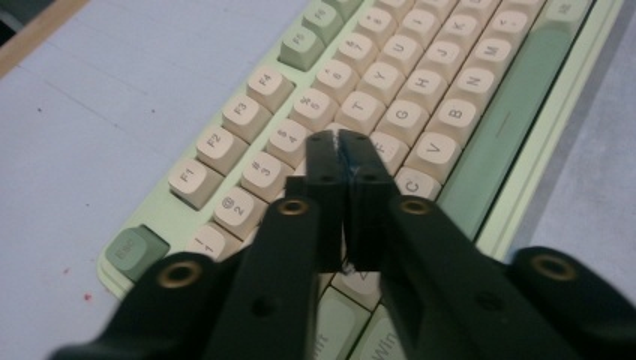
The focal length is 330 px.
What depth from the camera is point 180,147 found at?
199 millimetres

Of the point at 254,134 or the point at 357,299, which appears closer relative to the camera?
the point at 357,299

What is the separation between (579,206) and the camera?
13.6 cm

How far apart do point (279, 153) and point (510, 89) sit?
10.1 centimetres

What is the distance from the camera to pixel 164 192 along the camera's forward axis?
5.86 inches

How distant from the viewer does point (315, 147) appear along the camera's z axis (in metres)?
0.103

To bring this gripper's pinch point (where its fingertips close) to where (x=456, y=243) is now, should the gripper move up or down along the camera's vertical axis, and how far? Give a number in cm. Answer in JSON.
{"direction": "down", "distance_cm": 1.7}

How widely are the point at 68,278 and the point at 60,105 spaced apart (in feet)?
0.468

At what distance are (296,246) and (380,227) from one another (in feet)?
0.094

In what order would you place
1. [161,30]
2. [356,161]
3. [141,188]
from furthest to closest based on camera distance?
[161,30]
[141,188]
[356,161]

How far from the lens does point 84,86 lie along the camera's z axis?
248mm

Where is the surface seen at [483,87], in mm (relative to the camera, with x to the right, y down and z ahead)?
(69, -39, 136)

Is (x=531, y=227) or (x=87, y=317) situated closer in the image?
(x=531, y=227)

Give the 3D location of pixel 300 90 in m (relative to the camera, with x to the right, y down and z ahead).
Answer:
(-0.009, -0.044, 0.158)

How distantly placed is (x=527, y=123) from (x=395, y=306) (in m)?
0.099

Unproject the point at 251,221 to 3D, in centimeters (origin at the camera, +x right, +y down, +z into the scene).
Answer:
(-2.7, 1.6, 13.1)

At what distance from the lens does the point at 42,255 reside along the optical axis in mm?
185

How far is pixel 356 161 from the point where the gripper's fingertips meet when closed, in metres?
0.016

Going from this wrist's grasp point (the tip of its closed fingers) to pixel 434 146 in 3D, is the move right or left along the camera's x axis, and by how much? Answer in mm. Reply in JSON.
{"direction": "right", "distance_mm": 41}

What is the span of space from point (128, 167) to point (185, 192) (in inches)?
3.57

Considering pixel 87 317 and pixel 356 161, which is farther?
pixel 87 317

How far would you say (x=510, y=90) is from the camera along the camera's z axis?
0.443ft

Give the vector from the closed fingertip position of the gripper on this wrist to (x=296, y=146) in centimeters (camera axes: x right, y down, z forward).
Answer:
(-1.4, -1.0, 3.2)

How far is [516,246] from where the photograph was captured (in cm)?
13.4

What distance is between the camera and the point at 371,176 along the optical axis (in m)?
0.086

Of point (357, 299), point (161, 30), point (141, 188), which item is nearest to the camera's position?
point (357, 299)

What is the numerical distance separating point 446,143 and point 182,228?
115mm
